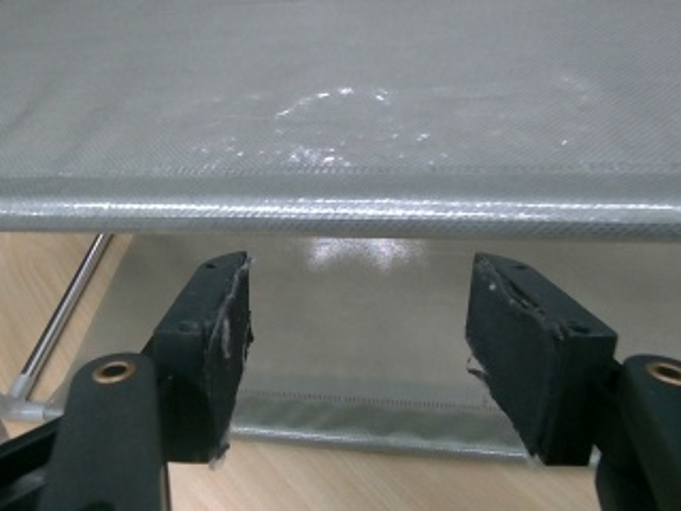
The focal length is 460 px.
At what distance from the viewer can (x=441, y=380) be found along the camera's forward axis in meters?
0.275

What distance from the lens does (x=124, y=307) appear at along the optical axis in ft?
1.083

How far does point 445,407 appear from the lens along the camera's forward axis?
0.869 ft

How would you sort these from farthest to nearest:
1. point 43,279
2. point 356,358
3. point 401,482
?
point 43,279 → point 356,358 → point 401,482

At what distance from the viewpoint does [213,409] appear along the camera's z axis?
0.072 m

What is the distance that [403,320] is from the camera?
302 mm

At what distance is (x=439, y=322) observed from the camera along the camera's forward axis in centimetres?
29.9

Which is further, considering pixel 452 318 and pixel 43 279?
pixel 43 279

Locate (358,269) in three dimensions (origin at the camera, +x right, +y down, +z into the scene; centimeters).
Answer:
(1.2, 1.0, 33.1)

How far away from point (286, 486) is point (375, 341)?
3.88 inches

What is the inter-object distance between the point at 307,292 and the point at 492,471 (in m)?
0.155

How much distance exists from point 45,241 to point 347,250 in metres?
0.260

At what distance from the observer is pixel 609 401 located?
0.228 feet

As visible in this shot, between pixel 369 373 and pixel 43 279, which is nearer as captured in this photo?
pixel 369 373

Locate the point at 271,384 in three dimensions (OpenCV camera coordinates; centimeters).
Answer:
(-4.3, 7.9, 28.3)

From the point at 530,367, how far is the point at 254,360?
0.779 feet

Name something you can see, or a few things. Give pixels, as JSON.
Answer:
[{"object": "top shelf", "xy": [316, 118]}]

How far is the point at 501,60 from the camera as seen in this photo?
0.678 feet
